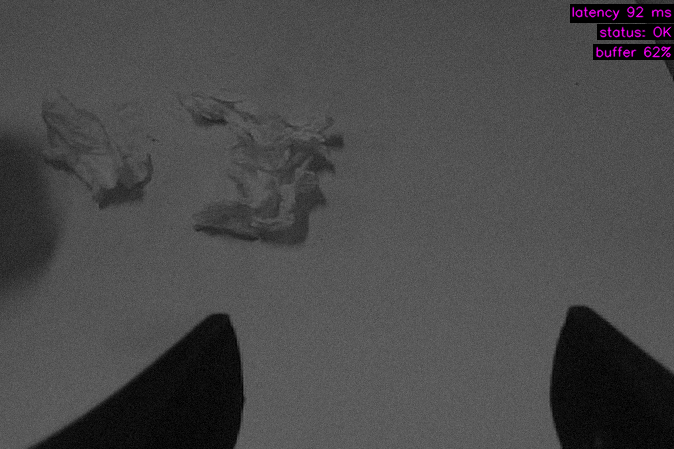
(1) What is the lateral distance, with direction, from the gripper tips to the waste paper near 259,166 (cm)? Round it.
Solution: left: 9 cm
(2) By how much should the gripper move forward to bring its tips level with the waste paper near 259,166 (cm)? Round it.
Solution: approximately 28 cm
